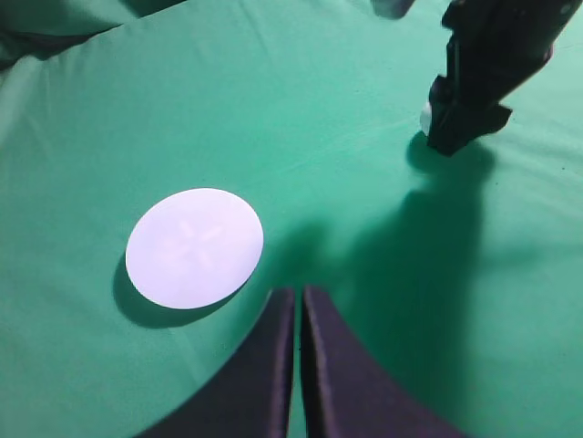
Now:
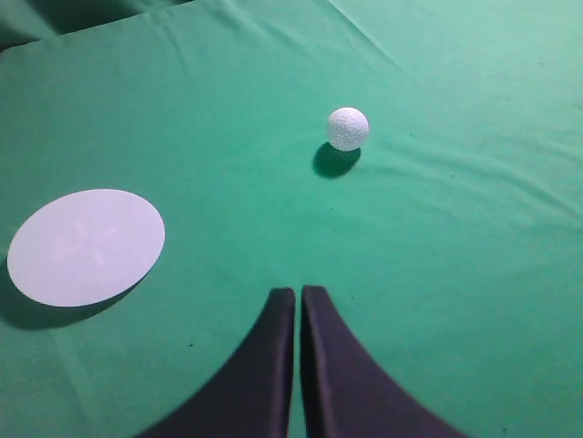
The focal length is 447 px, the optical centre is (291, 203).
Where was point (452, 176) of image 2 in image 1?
[562, 169]
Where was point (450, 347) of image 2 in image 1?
[563, 363]
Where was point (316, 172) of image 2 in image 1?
[409, 166]
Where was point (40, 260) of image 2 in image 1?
[153, 262]
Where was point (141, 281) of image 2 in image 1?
[245, 283]
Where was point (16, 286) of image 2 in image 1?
[135, 286]
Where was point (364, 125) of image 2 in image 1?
hidden
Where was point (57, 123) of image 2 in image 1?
[149, 117]
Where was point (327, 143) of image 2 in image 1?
[420, 133]
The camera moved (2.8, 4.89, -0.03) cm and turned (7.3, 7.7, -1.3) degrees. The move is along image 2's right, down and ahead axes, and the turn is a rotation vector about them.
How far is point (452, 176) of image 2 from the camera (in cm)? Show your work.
Same point in image 1: (562, 169)
Lens distortion: small
Corrected for the turn = (562, 169) rotated by (-7.3, -7.7, 1.3) degrees = (485, 232)
Parallax in y = 232 - 176 = 56 px
Pixels from centre = 232 - 203 = 29 px
Depth = (focal length · move down - pixels from centre · move ahead) / parallax = (447 · 4.89 - 29 · (-0.03)) / 56 = (2185.83 - (-0.87)) / 56 = 2186.7 / 56 = 39.0 cm
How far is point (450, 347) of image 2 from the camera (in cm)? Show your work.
Same point in image 1: (563, 363)
Lens distortion: small
Corrected for the turn = (563, 363) rotated by (-7.3, -7.7, 1.3) degrees = (494, 422)
Parallax in y = 422 - 347 = 75 px
Pixels from centre = 422 - 203 = 219 px
Depth = (focal length · move down - pixels from centre · move ahead) / parallax = (447 · 4.89 - 219 · (-0.03)) / 75 = (2185.83 - (-6.57)) / 75 = 2192.4 / 75 = 29.2 cm
